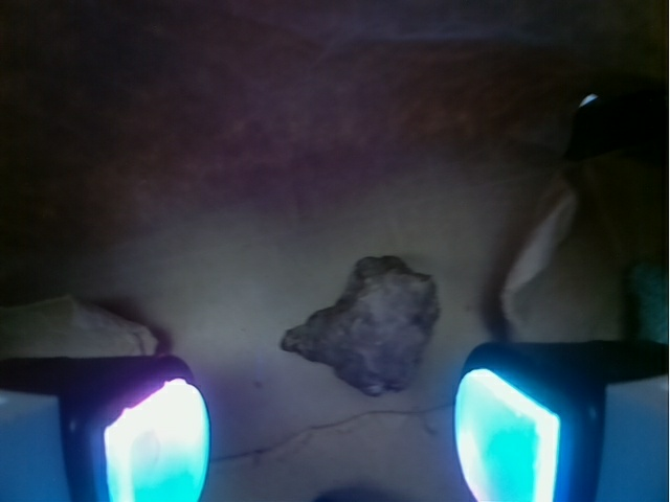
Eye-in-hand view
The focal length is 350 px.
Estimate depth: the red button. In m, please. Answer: I can't find the red button in this picture.
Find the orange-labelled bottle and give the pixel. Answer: The camera can't see the orange-labelled bottle from here.
Locate the rock and estimate the distance from the camera (m). Answer: (370,323), 0.078 m
